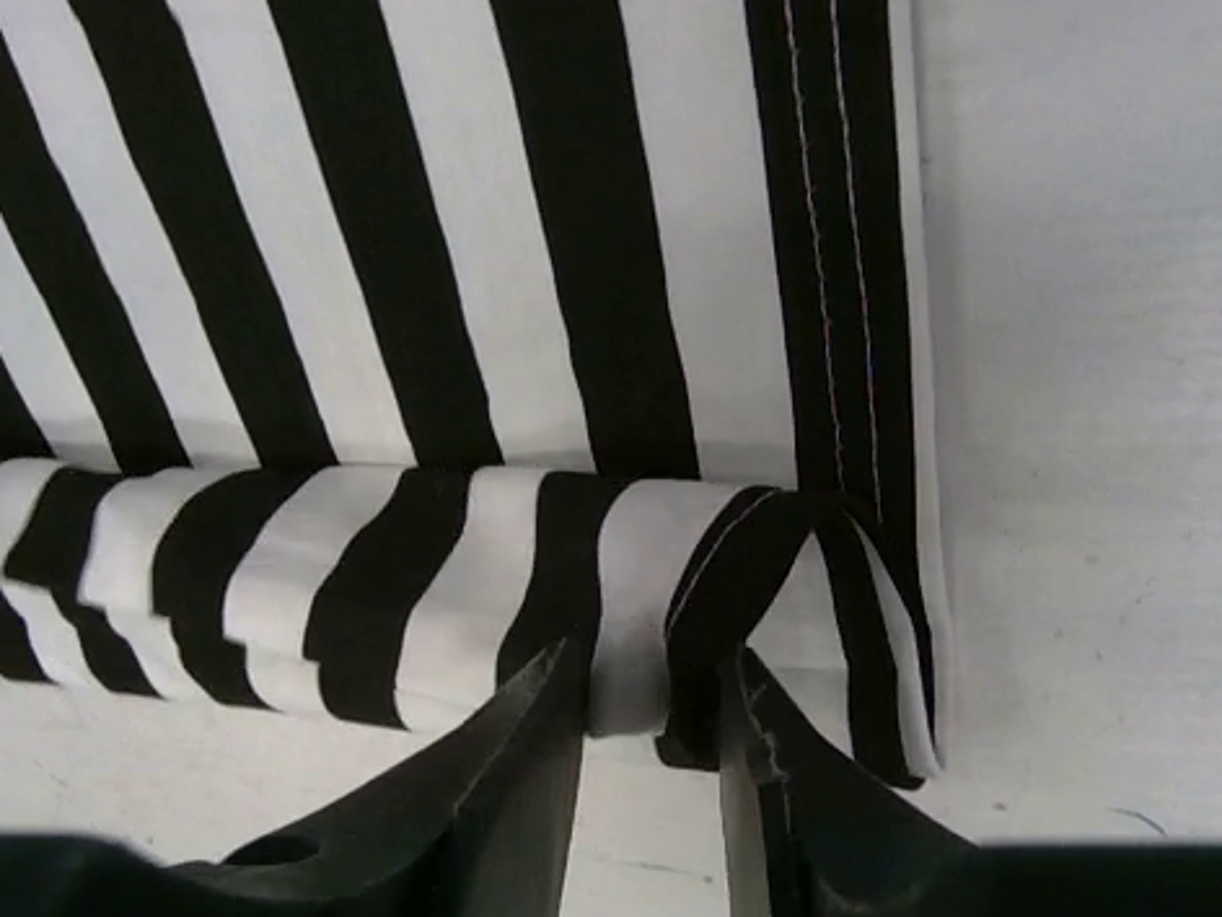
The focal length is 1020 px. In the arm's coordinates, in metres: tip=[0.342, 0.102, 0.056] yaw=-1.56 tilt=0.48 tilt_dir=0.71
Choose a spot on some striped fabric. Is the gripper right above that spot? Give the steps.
Striped fabric: pixel (384, 309)
Where the gripper would land: (666, 644)
Error right in the image ≈ -0.066 m
Error up in the image ≈ 0.037 m
Image right, in the arm's axes = (cos(yaw), sin(yaw)) = (cos(-1.56), sin(-1.56)) = (0.011, -1.000)
Image up, in the arm's axes = (-sin(yaw), cos(yaw)) = (1.000, 0.011)
Move = error right · image right + error up · image up = -0.066 · (0.011, -1.000) + 0.037 · (1.000, 0.011) = (0.036, 0.066) m
Target = tip + move = (0.342, 0.102) + (0.036, 0.066) = (0.378, 0.168) m
Distance to move = √(0.036² + 0.066²) = 0.075 m
Lined up (within 0.02 m)? 0.075 ≥ 0.02, so no
